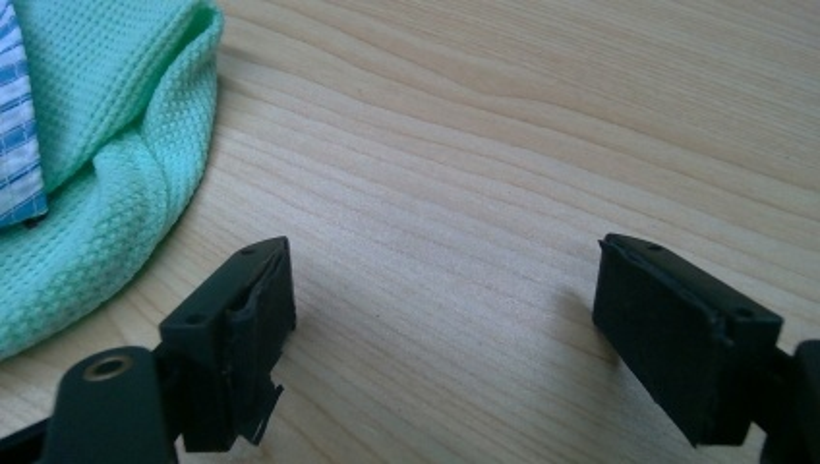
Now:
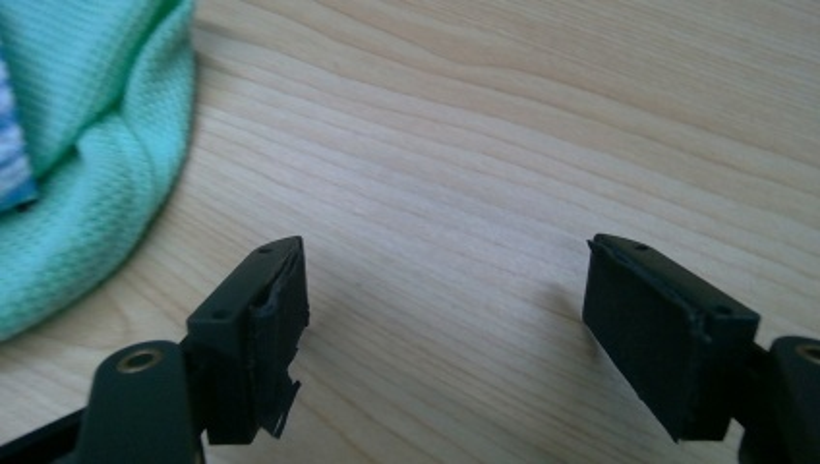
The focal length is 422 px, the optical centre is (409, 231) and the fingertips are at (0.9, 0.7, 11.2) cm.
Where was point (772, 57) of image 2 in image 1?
[804, 96]
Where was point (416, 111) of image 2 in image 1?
[441, 139]
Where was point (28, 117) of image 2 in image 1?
[45, 132]
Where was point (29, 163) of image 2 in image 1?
[41, 177]
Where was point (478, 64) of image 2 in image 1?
[504, 95]
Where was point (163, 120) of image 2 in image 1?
[182, 140]
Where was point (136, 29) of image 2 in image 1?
[163, 50]
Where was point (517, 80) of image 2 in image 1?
[544, 112]
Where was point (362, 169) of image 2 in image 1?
[384, 195]
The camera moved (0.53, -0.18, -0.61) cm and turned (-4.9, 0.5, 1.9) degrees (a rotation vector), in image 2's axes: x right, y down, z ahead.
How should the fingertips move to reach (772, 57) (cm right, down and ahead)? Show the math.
Match in image 1: (804, 96)
Lens distortion: small
With the camera's turn undone = (804, 96) rotated by (4.9, -0.5, -1.9) degrees = (805, 43)
Parallax in x = 805 − 772 = 33 px
Pixels from centre = 805 − 409 = 396 px
Depth = (focal length × move right − pixels from centre × move ahead) ÷ parallax = (422 × 0.53 − 396 × (-0.61)) ÷ 33 = (223.66 − (-241.56)) ÷ 33 = 465.22 ÷ 33 = 14.1 cm
Right of the camera ≈ 12.3 cm
Down from the camera ≈ -5.9 cm
Offset = (right, down, depth) − fingertips = (12.3, -5.9, 14.1) − (0.9, 0.7, 11.2) = (11.4, -6.6, 2.9) cm
Between the fingers? no
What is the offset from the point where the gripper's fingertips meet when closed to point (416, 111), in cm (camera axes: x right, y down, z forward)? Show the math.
Match in image 1: (441, 139)
Lens distortion: small
With the camera's turn undone = (441, 139) rotated by (4.9, -0.5, -1.9) degrees = (434, 99)
Parallax in x = 434 − 416 = 18 px
Pixels from centre = 434 − 409 = 25 px
Depth = (focal length × move right − pixels from centre × move ahead) ÷ parallax = (422 × 0.53 − 25 × (-0.61)) ÷ 18 = (223.66 − (-15.25)) ÷ 18 = 238.91 ÷ 18 = 13.3 cm
Right of the camera = (x − centre x) × depth ÷ focal length = (416 − 409) × 13.3 ÷ 422 = 0.2 cm
Down from the camera = (y − centre y) × depth ÷ focal length = (111 − 231) × 13.3 ÷ 422 = -3.8 cm
Offset = (right, down, depth) − fingertips = (0.2, -3.8, 13.3) − (0.9, 0.7, 11.2) = (-0.7, -4.5, 2.1) cm
Between the fingers? no
